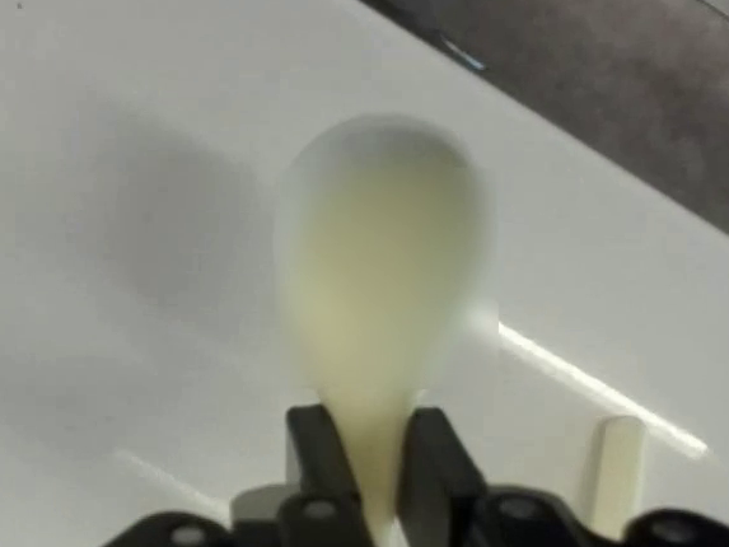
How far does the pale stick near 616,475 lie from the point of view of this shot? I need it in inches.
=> 8.9in
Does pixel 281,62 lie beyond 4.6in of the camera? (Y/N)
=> Y
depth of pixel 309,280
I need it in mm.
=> 184mm
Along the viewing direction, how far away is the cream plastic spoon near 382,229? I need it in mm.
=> 184mm
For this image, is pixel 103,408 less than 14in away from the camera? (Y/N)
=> Y
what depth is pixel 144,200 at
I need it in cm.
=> 19.6cm
